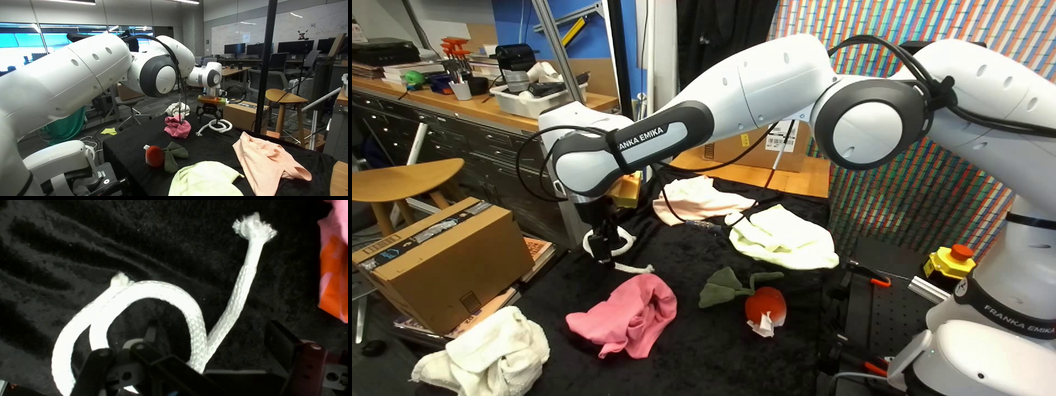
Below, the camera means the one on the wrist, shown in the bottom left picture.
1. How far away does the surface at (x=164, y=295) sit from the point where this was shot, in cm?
about 15.2 cm
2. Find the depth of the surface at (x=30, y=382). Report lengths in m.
about 0.169 m
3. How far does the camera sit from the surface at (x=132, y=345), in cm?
about 11.6 cm
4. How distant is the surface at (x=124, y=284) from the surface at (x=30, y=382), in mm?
about 116 mm
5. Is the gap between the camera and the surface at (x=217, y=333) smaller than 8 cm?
no
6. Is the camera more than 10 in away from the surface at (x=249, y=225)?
no
